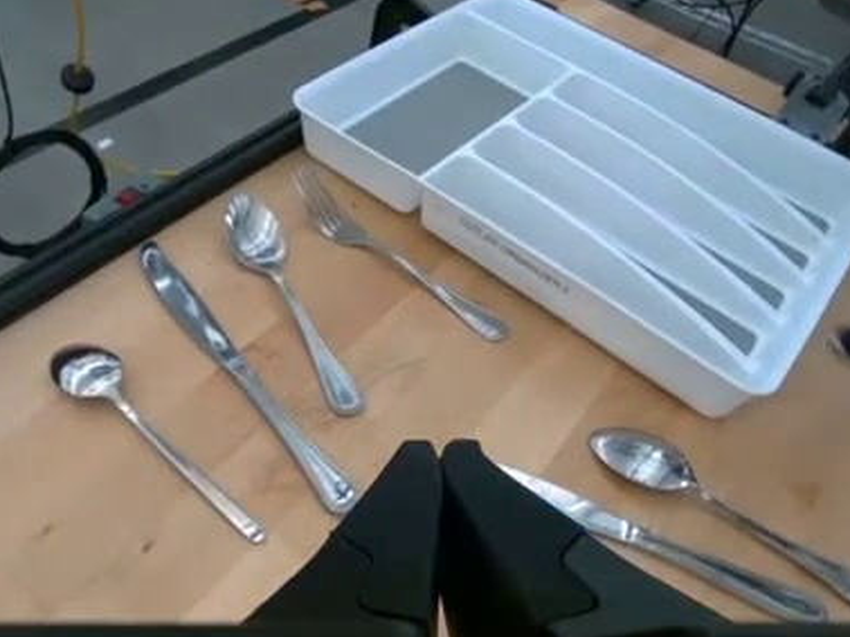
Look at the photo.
Operator: fingers to the fork how far
(1) 0.20 metres
(2) 0.39 metres
Robot: 2
